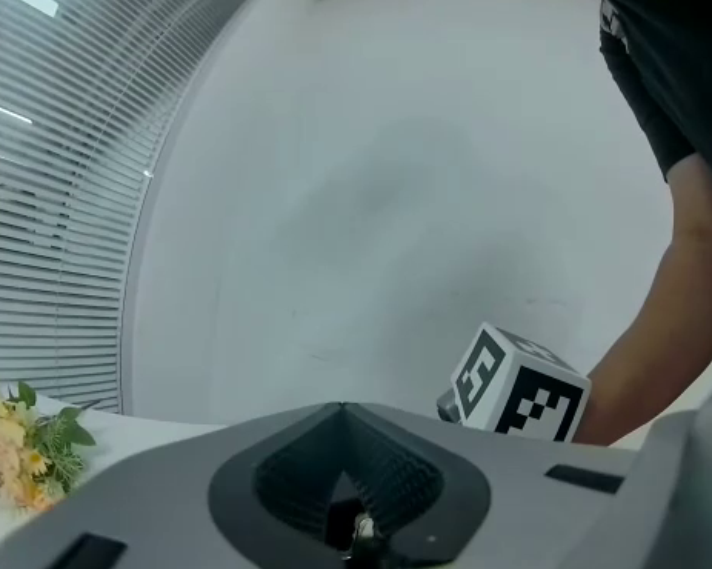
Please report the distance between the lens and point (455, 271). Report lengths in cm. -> It's roughly 50.1 centimetres from the lens.
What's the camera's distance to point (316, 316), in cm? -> Close to 60.1 centimetres.
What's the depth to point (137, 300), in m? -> It's roughly 0.458 metres from the lens.
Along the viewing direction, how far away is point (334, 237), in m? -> 0.601 metres from the camera.
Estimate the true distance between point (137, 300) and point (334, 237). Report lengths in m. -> It's about 0.547 metres.
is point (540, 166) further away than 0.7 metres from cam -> No.
